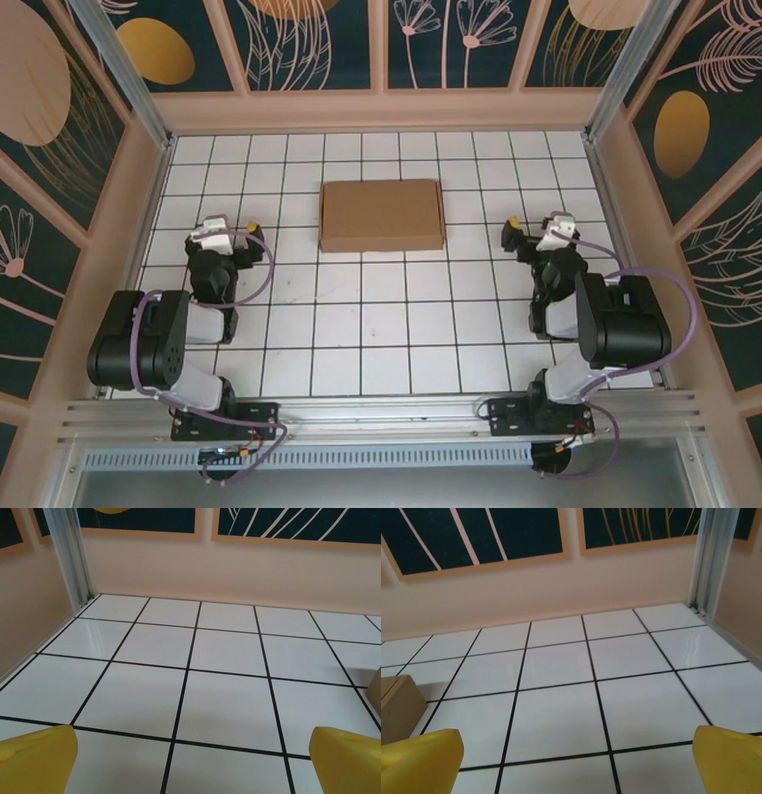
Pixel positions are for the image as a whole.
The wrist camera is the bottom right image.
<question>The paper box at [395, 704]: left or right of the hand?</question>
<answer>left</answer>
<question>What's the approach distance from the fingertips to the paper box at [395, 704]?</question>
<answer>approx. 12.2 cm</answer>
